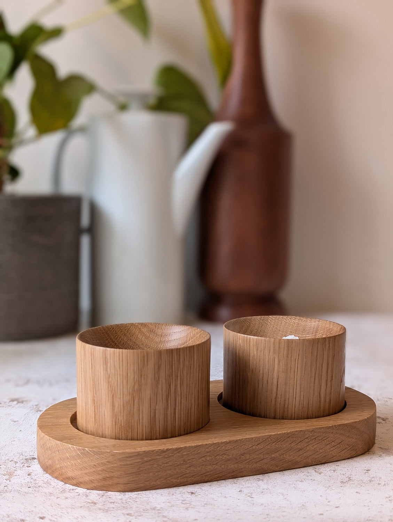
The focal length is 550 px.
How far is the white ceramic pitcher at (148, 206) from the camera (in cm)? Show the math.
Opposite edges: (161, 113), (145, 321)
Real size ≈ 25.4 cm
Size in the image = √((161 - 145)² + (321 - 113)²) = 209 px
Depth = focal length · real size / size in the image = 550 · 25.4 / 209 = 66.8 cm
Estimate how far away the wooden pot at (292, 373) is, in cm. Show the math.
Opposite edges: (223, 367), (344, 367)
Real size ≈ 7.0 cm
Size in the image = 344 - 223 = 121 px
Depth = focal length · real size / size in the image = 550 · 7.0 / 121 = 31.8 cm
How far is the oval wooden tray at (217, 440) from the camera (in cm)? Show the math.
Opposite edges: (38, 453), (375, 410)
Real size ≈ 18.0 cm
Size in the image = √((375 - 38)² + (453 - 410)²) = 340 px
Depth = focal length · real size / size in the image = 550 · 18.0 / 340 = 29.1 cm
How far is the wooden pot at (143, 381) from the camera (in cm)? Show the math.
Opposite edges: (76, 381), (210, 381)
Real size ≈ 7.0 cm
Size in the image = 210 - 76 = 134 px
Depth = focal length · real size / size in the image = 550 · 7.0 / 134 = 28.7 cm
